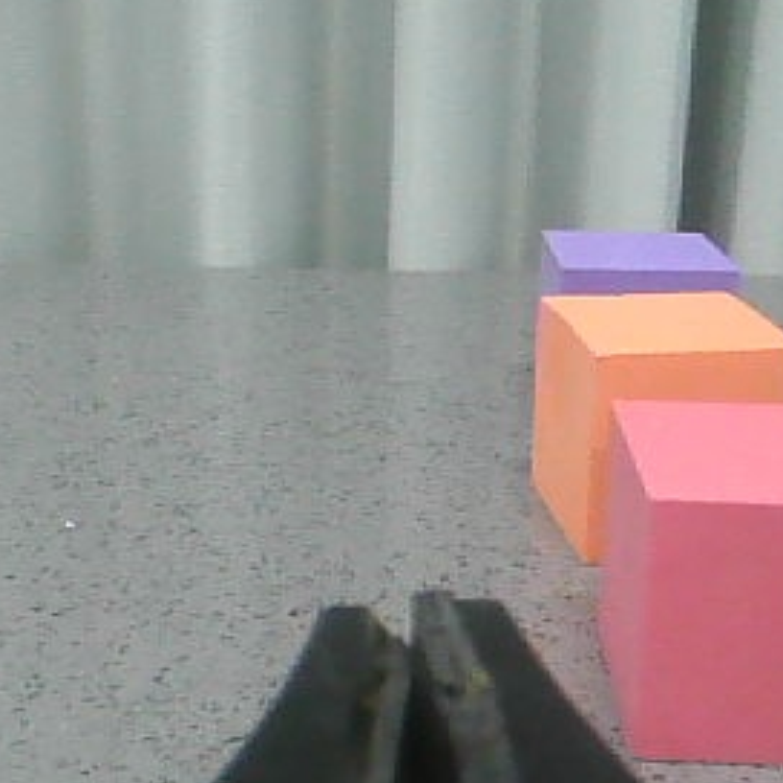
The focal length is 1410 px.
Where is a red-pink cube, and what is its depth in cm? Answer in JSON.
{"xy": [778, 539], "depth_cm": 28.3}
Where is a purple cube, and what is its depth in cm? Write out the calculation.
Location: (585, 260)
Opposite edges: (542, 261), (729, 261)
Size in pixels = 729 - 542 = 187 px
Actual size ≈ 6.3 cm
Depth = focal length * actual size / size in pixels = 1410 * 6.3 / 187 = 47.5 cm
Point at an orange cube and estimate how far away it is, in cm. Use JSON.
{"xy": [669, 346], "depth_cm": 38.1}
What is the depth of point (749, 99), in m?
0.711
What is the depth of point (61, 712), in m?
0.313
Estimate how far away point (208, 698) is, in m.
0.319
